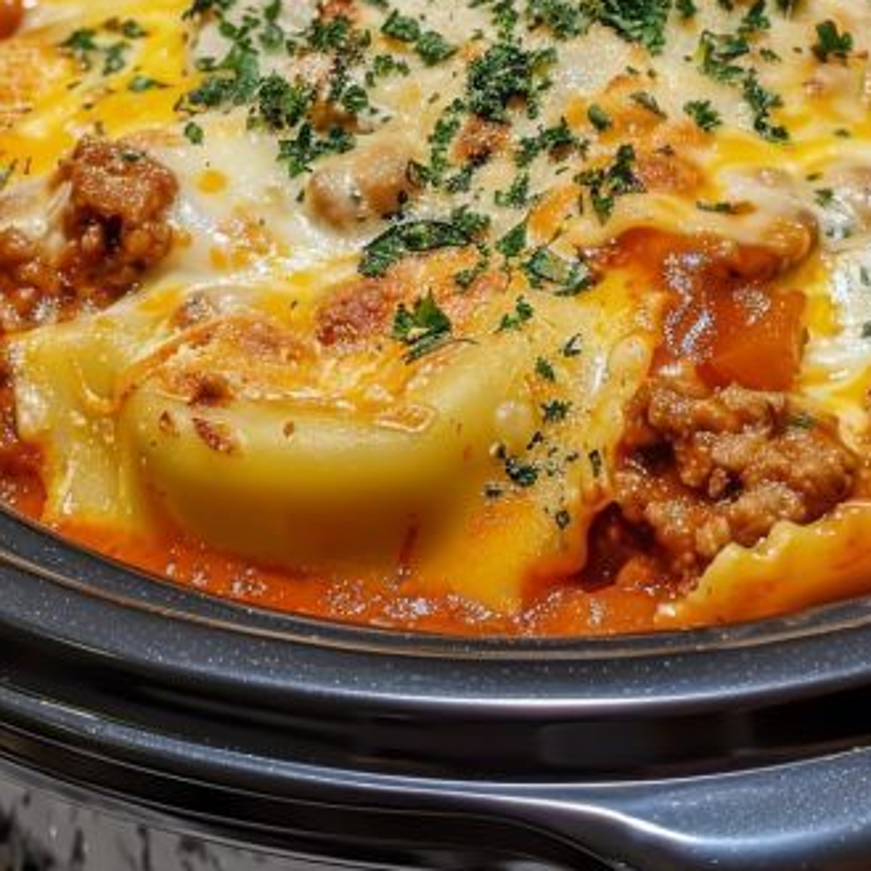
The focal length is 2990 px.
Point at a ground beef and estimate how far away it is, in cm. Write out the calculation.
Location: (724, 467)
Edge pixels: (615, 477), (853, 459)
Apparent size = √((853 − 615)² + (477 − 459)²) = 239 px
Actual size ≈ 4.2 cm
Distance from the camera = focal length × actual size / apparent size = 2990 × 4.2 / 239 = 52.5 cm
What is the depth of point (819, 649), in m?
0.456
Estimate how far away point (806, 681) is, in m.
0.451
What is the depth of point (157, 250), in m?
0.558
